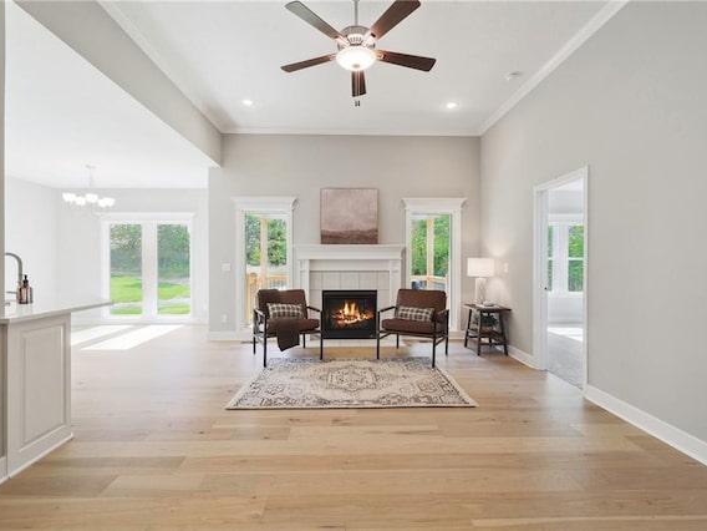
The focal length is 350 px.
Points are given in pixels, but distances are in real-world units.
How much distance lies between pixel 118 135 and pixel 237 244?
2.03 metres

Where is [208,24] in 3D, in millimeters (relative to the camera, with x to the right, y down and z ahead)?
(-1226, -2033, 2968)

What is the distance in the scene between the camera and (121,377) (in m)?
3.72

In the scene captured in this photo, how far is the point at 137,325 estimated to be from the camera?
679 cm

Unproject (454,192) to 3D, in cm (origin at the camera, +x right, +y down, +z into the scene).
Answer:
(159, -115, 558)

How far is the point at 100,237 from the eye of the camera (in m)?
7.05

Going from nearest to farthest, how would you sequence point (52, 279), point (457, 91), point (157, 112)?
point (157, 112) → point (457, 91) → point (52, 279)

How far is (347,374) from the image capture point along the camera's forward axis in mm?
3804

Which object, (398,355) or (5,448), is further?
(398,355)

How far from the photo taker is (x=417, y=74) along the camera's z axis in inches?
151

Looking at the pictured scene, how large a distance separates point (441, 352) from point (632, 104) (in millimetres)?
3296

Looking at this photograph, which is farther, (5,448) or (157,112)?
(157,112)

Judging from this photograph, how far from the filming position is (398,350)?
488cm

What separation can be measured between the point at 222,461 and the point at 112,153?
4.63m

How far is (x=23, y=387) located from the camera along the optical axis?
6.61 ft

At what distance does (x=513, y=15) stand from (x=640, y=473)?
3.37 meters

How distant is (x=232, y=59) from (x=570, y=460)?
4310 mm

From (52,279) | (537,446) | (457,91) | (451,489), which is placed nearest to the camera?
(451,489)

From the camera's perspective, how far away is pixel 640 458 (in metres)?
2.19

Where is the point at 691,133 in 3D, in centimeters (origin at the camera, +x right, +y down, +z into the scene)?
(211, -82, 223)

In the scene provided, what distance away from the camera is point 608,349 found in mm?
2953

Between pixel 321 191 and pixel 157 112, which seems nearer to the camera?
pixel 157 112

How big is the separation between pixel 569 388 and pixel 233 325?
443 centimetres
